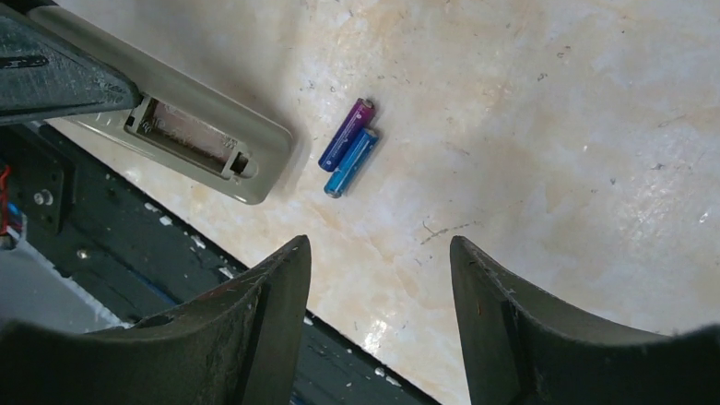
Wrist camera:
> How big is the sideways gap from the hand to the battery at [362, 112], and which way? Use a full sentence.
The lateral move that lines the hand up with the battery at [362, 112] is 10 mm left.
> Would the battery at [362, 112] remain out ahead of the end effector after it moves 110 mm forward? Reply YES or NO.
NO.
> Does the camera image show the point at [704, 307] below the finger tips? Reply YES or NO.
YES.
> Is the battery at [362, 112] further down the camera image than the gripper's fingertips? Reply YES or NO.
NO.
